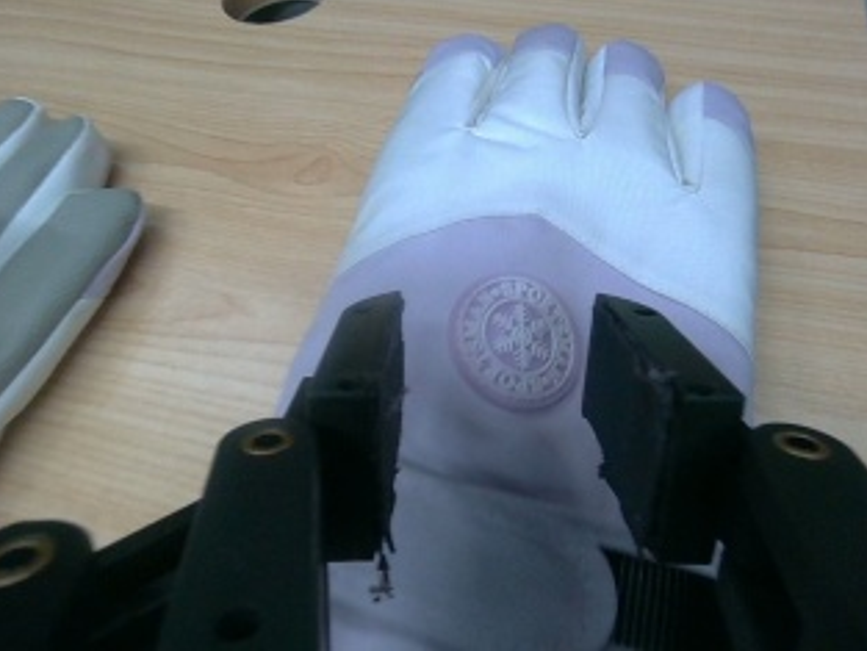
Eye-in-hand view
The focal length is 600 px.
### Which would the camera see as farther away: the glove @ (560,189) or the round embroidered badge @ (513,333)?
The glove

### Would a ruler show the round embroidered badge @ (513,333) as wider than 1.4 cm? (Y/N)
Y

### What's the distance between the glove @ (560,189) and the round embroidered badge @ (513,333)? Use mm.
Roughly 43 mm

